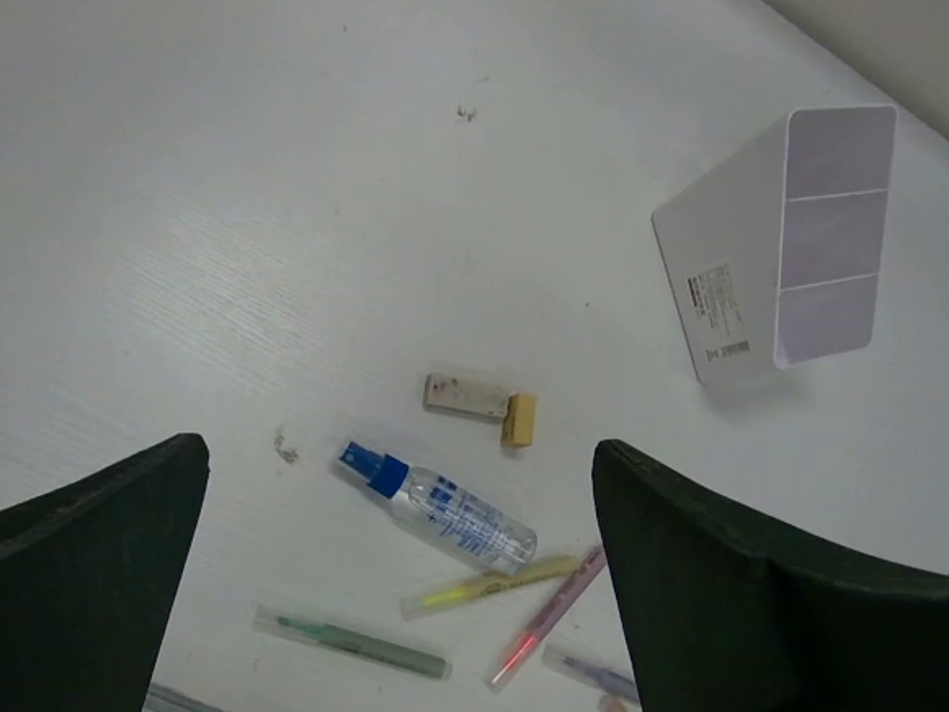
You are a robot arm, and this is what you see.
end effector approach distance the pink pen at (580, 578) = 0.078 m
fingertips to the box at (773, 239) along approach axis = 0.236 m
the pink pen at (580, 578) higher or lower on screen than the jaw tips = lower
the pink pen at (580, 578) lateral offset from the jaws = right: 0.108 m
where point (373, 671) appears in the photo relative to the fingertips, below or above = below
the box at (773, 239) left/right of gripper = right
